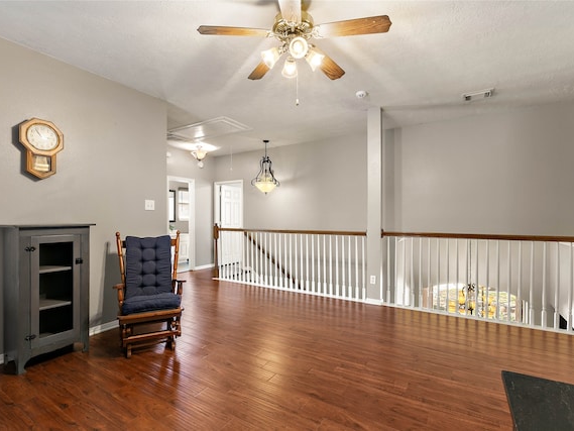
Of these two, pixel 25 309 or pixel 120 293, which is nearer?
pixel 25 309

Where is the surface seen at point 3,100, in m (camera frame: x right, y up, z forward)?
(-2.30, 0.93, 2.34)

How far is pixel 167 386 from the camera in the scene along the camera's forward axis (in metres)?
2.04

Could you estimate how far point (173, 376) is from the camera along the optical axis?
7.10ft

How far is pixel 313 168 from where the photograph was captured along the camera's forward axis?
19.8 feet

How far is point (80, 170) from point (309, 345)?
276 centimetres

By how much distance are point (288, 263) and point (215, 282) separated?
1.55 meters

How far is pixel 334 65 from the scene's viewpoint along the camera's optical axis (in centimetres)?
223

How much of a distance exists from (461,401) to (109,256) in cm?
332

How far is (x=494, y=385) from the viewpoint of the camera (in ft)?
6.81

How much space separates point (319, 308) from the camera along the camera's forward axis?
3.85 metres

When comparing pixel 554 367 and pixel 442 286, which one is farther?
pixel 442 286

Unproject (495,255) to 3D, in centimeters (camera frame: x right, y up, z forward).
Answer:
(313, -61, 448)

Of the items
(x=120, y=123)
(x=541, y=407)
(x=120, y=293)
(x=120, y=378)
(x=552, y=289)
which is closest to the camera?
(x=541, y=407)

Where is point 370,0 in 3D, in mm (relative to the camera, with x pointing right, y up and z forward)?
(565, 1457, 2005)

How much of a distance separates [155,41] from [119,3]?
44 centimetres

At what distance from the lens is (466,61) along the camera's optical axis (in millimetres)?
2800

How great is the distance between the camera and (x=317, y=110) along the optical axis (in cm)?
415

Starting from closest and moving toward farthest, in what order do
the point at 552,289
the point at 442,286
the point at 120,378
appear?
the point at 120,378 → the point at 552,289 → the point at 442,286

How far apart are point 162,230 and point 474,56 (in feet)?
12.3

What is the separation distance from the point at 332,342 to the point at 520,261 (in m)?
2.34

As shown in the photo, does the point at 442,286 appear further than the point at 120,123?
Yes

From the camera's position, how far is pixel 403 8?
2.09 meters
